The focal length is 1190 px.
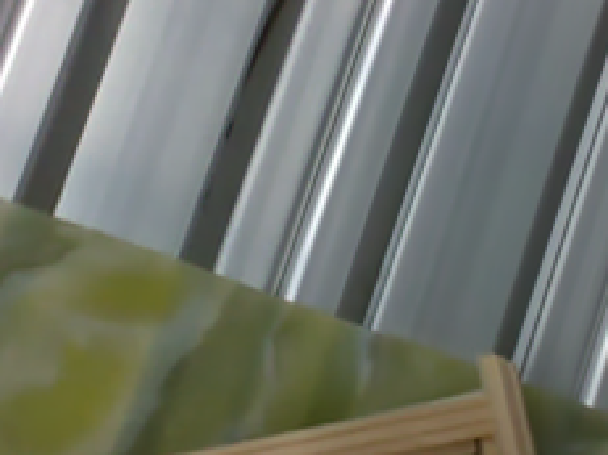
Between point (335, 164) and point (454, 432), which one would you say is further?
point (335, 164)

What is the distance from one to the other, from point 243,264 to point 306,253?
15mm

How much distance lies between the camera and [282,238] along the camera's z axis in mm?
285

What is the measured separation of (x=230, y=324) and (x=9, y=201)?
5.8cm

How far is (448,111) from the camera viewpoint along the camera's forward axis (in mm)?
292

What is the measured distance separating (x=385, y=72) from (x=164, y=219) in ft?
0.212

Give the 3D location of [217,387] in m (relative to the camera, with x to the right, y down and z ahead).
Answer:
(-0.020, 0.038, 0.278)

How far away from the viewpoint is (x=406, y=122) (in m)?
0.290

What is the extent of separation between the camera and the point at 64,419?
0.272 metres

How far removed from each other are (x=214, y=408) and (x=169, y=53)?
0.278 feet

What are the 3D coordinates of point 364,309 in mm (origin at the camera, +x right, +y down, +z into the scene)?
(15, 20, 286)

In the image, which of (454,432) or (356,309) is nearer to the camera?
(454,432)

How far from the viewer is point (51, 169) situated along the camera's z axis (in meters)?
0.278

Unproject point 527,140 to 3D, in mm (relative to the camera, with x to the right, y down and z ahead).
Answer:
(56, -22, 294)

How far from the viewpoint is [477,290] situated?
0.290m

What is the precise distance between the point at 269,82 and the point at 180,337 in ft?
0.212

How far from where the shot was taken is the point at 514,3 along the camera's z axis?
0.295 metres

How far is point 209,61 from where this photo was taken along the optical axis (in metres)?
0.285

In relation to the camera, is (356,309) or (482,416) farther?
(356,309)

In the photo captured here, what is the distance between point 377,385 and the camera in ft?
0.931
